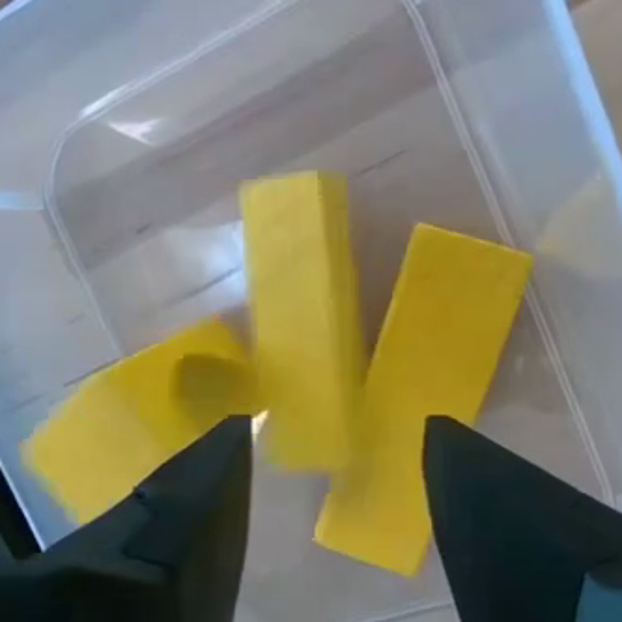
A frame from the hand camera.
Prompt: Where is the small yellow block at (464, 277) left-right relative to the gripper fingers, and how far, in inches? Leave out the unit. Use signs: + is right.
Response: +1.2

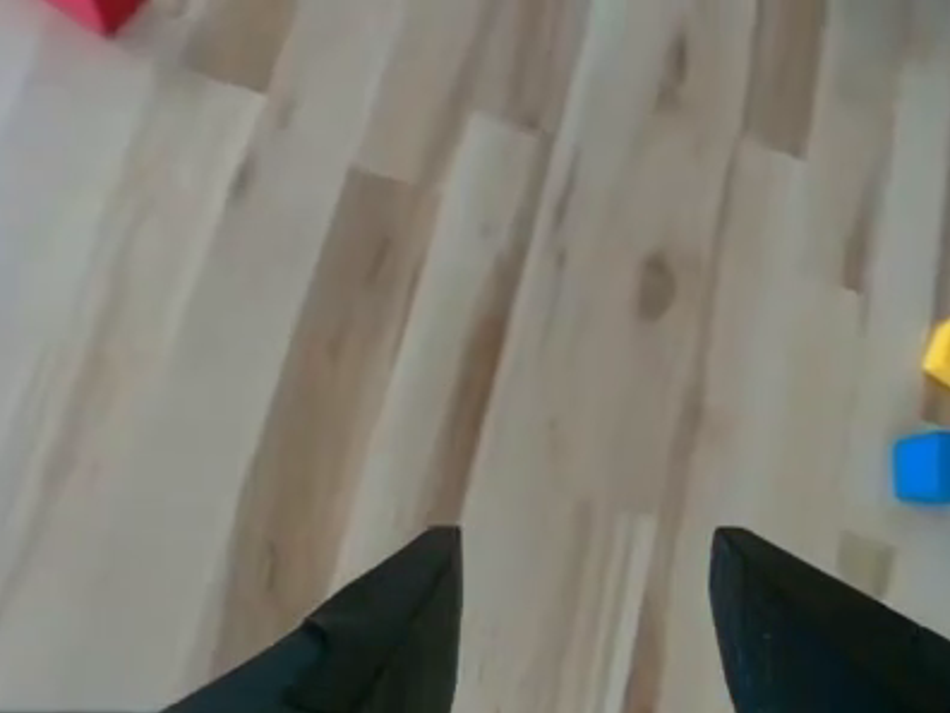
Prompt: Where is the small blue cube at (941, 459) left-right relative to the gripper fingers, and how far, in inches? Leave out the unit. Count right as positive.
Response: +7.3

